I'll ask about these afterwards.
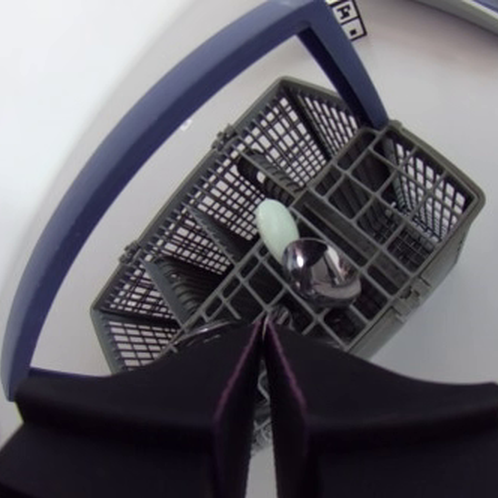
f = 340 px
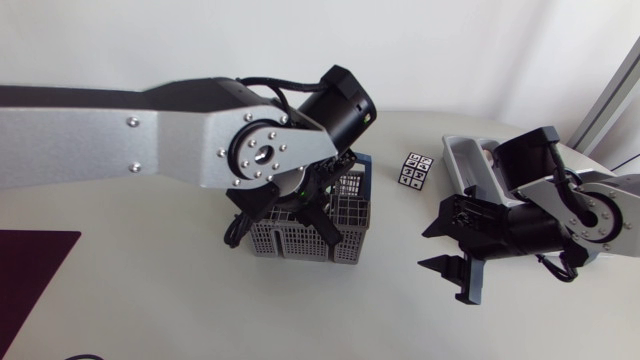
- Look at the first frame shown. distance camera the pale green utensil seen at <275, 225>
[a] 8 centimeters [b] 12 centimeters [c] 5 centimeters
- b
